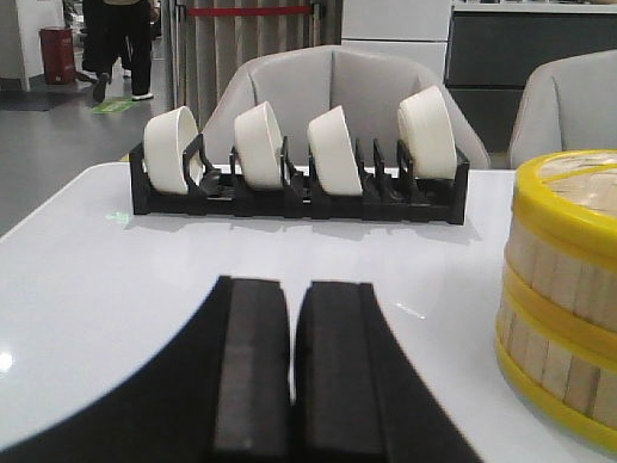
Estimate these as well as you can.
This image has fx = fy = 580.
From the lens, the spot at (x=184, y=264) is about 0.59m away.
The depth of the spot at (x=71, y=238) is 0.65m.
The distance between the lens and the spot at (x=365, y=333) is 0.10m.
